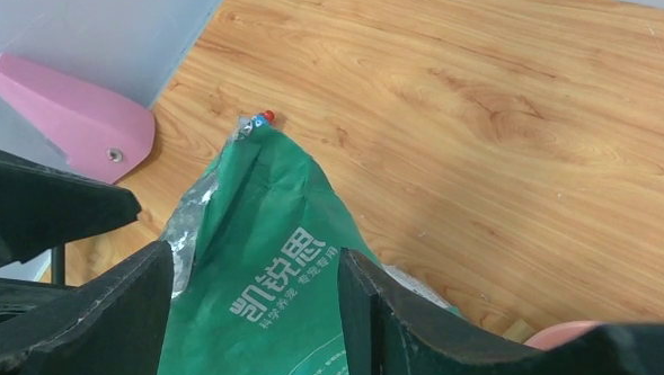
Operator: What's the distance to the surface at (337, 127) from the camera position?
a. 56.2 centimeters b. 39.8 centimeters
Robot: a
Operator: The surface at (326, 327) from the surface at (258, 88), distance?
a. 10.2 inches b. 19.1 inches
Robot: b
